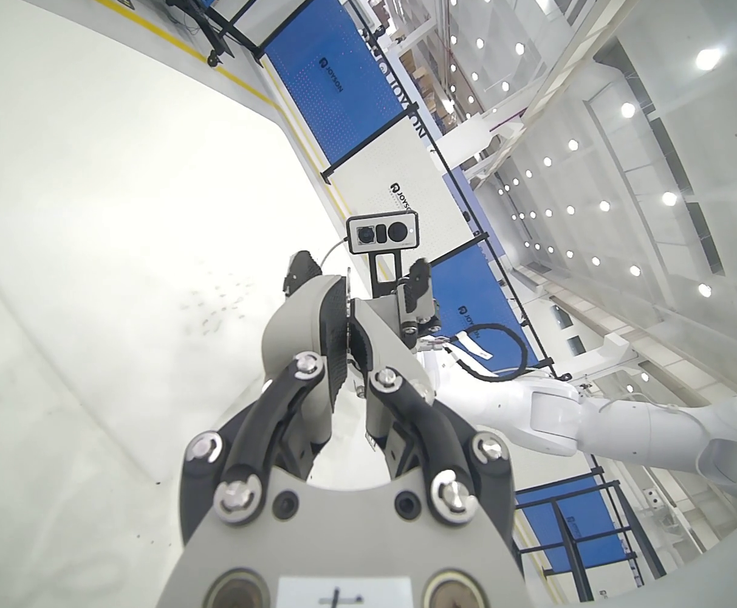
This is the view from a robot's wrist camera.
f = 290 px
Input: Point (460, 217) closer than point (58, 381)? Yes or no?
Output: No.
Input: Depth-wise, how much farther is point (299, 115) than point (277, 332)? Answer in a sentence.
Output: Depth difference is 2.76 m.
Input: Of point (564, 98) and point (658, 123), which sits deeper in the scene? Answer in a sentence.
Output: Point (564, 98) sits farther back.
Input: Give the 3D distance separating point (423, 218) and point (58, 381). Answer in a sentence.
Output: I'd say 2.93 m.
Input: Guess how far point (423, 218) is from the lens. Tell me briefly.
Output: 2.86 m, roughly.
Input: Measure point (658, 123) to point (460, 217), straight line. Tell me briefly.
Output: Around 2.91 m, point to point.
